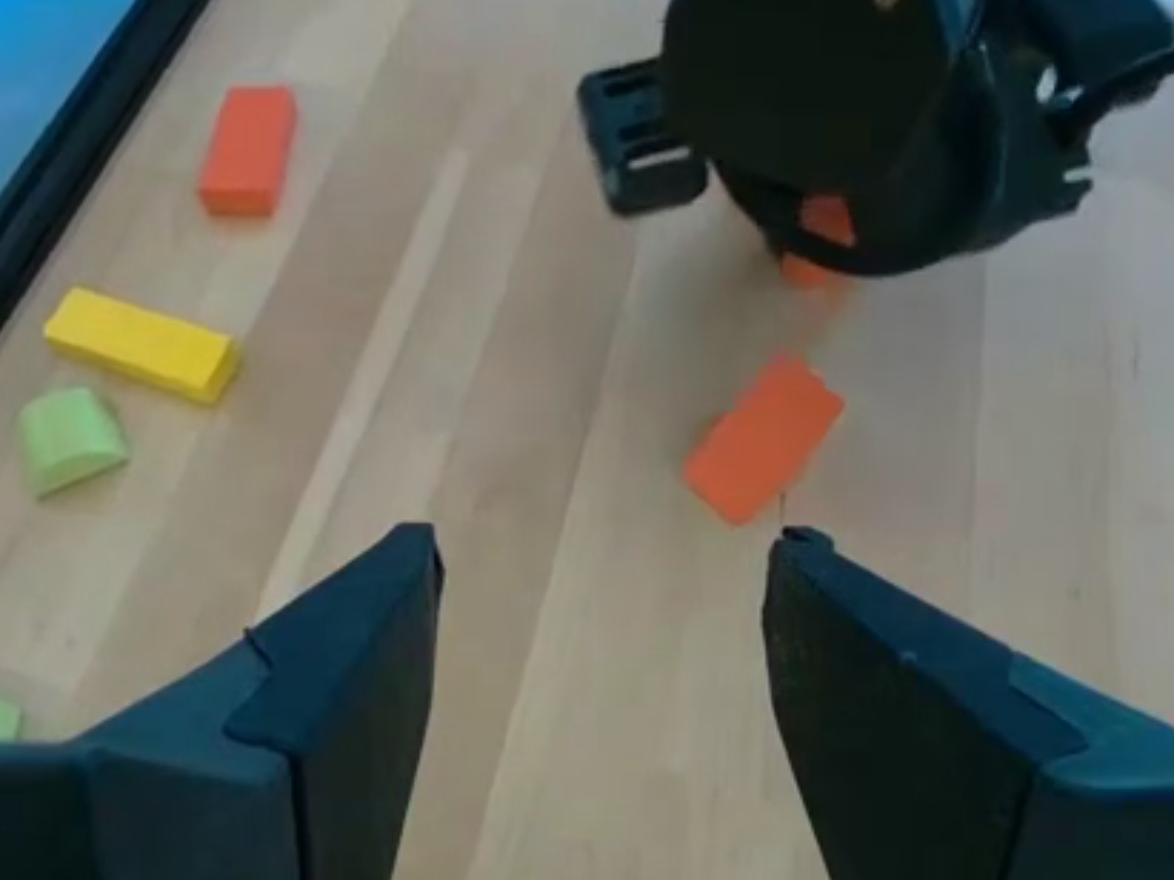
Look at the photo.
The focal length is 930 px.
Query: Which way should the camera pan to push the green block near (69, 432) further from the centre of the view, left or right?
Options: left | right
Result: right
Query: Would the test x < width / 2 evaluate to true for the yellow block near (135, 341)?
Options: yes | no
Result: yes
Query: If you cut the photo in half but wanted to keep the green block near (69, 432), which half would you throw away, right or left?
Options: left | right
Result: right
